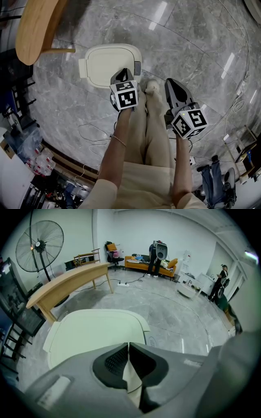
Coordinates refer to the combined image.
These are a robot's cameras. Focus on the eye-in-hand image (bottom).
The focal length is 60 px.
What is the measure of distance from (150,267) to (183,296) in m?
1.252

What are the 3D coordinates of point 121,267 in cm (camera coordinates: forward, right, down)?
(236.3, -29.4, -198.1)

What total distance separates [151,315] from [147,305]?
16.8 cm

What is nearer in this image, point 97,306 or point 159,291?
point 97,306

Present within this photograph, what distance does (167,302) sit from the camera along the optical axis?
0.874 meters

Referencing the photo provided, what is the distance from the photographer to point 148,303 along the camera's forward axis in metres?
0.817

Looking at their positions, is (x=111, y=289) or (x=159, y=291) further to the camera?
(x=159, y=291)

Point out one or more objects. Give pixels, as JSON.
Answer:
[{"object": "standing fan", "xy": [39, 245]}]

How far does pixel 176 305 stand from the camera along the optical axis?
0.841m

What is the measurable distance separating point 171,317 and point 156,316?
0.207 metres

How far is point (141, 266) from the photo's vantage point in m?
1.681

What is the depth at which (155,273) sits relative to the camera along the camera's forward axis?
163.3 cm

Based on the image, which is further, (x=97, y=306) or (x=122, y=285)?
(x=122, y=285)

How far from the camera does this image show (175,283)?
165.1cm

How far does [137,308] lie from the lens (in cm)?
74.2

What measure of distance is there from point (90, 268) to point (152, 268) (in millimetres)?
1844

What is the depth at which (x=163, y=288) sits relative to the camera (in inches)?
47.01

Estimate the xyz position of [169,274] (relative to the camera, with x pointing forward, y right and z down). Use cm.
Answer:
(151.1, 128.1, -118.5)
